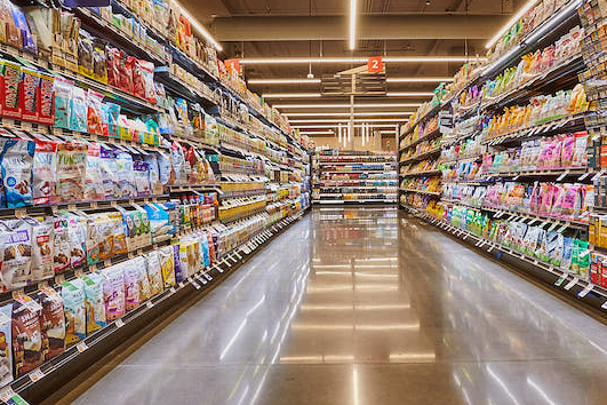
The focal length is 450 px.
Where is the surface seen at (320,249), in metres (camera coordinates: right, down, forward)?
(0.31, 0.71, 7.04)

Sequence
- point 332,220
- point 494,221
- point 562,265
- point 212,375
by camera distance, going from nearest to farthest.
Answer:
1. point 212,375
2. point 562,265
3. point 494,221
4. point 332,220

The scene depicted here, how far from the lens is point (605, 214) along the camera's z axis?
10.3 feet

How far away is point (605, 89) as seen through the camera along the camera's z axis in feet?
10.0

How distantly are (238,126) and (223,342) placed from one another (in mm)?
4129

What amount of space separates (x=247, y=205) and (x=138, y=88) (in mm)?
3134

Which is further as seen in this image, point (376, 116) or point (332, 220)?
point (376, 116)

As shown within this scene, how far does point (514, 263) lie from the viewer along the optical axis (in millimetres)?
4886

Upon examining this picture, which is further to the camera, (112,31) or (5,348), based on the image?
(112,31)

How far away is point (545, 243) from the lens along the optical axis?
13.0 feet

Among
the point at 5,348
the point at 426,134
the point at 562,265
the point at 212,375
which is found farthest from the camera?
the point at 426,134

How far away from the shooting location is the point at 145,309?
3272 millimetres

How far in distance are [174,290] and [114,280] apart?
93 cm

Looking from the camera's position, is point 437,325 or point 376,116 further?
point 376,116

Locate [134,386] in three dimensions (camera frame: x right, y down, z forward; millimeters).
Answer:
(-822, 915, 2502)

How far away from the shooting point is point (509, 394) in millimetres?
2096

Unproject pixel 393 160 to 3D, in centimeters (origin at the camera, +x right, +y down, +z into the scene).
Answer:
(382, -175, 1830)

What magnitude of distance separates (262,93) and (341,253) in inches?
629

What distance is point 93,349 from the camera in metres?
2.71

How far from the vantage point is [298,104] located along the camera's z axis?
871 inches

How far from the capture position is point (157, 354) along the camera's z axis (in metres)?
2.94

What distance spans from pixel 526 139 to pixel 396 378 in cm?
361

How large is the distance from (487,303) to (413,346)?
1207mm
